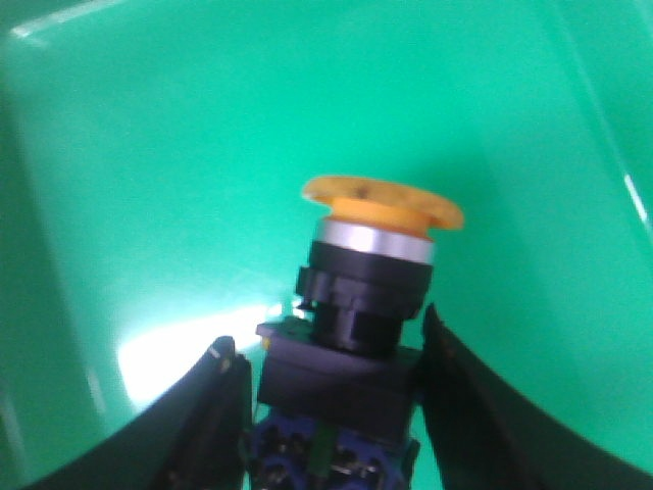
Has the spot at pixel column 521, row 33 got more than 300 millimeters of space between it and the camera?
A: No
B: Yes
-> A
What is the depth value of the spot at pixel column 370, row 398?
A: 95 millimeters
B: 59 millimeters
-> A
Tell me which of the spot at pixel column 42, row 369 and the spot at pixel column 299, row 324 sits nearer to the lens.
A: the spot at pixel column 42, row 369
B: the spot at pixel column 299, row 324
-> B
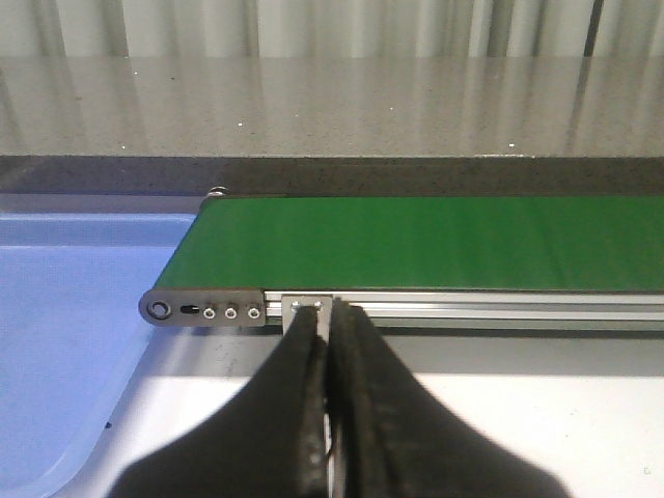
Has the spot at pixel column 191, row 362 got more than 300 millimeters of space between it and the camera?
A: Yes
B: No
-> A
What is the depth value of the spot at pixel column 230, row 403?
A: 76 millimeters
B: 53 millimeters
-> A
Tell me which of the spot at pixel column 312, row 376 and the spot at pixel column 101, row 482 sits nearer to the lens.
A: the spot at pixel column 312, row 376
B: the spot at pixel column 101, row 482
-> A
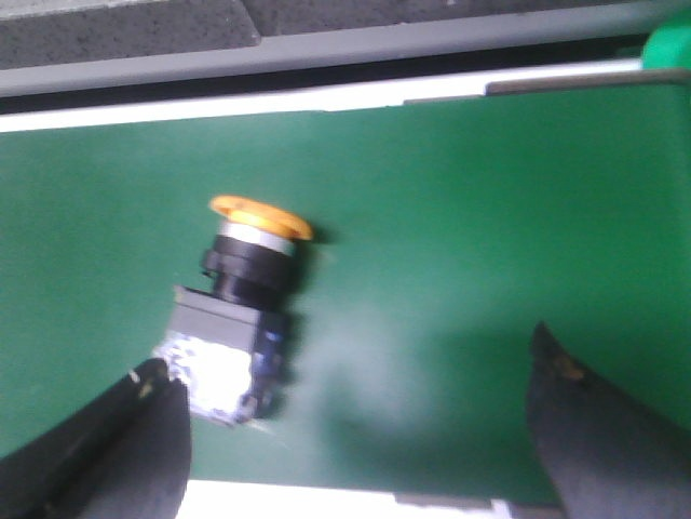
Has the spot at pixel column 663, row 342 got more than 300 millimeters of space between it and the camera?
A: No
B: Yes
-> A
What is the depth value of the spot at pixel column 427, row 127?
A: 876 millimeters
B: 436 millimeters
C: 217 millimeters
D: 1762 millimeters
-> C
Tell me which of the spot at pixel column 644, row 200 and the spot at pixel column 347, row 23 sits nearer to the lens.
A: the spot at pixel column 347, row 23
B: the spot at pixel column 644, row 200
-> B
